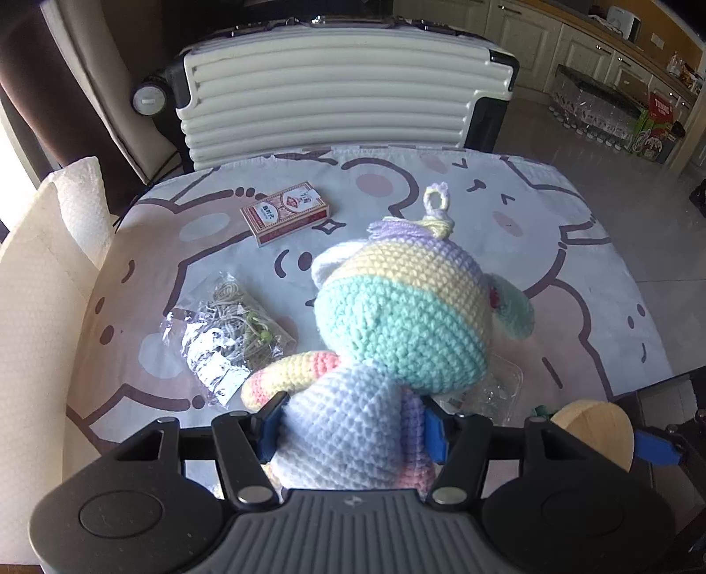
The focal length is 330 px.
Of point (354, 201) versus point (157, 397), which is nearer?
point (157, 397)

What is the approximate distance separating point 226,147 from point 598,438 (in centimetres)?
50.6

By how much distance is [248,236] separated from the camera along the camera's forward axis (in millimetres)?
347

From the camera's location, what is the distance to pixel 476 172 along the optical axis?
1.353ft

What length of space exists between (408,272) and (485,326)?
40 millimetres

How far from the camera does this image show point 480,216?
14.53 inches

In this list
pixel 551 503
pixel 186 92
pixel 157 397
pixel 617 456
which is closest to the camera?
pixel 551 503

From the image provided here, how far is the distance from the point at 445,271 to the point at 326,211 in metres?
0.26

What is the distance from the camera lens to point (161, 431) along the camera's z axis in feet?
0.27

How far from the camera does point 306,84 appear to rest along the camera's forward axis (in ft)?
1.09

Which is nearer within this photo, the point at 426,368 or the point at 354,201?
the point at 426,368

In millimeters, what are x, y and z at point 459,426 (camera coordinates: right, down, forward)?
(36, 34, 103)

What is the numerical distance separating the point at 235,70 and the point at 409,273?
0.37m

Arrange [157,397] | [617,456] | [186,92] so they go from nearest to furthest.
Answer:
[617,456], [157,397], [186,92]

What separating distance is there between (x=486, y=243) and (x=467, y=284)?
0.25 m

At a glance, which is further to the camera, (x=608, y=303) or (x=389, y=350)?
(x=608, y=303)

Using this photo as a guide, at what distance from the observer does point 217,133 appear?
37.1cm

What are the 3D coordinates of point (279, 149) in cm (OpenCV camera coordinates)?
(-10.2, -24.7, 41.6)

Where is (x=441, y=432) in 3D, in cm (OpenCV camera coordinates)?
(3.1, 3.8, 10.9)

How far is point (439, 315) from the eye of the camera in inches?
4.76

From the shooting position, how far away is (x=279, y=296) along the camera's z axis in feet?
1.00

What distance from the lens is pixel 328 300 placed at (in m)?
0.14

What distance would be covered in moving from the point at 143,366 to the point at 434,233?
0.931 feet
